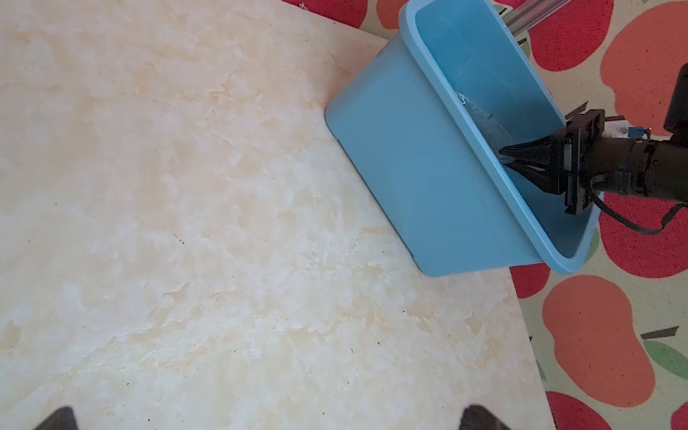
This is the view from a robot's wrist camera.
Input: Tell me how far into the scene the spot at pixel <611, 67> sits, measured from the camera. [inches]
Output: 28.3 in
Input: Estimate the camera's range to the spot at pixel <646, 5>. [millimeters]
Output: 688 mm
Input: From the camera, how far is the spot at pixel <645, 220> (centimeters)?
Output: 68.5 cm
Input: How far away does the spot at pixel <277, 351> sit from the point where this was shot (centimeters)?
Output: 41.5 cm
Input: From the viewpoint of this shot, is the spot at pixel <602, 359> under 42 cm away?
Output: no
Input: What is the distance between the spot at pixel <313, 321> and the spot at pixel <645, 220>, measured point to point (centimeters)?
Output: 54.2 cm
